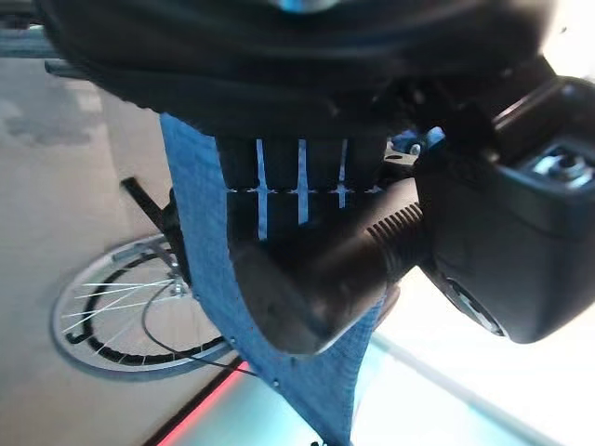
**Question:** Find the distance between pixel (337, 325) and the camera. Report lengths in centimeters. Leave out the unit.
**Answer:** 9.5

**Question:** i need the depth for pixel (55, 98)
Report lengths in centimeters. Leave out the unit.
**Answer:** 58.4

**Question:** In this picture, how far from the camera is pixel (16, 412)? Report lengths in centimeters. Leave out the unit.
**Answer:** 71.4

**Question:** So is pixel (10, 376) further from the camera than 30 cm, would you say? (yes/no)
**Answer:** Yes.

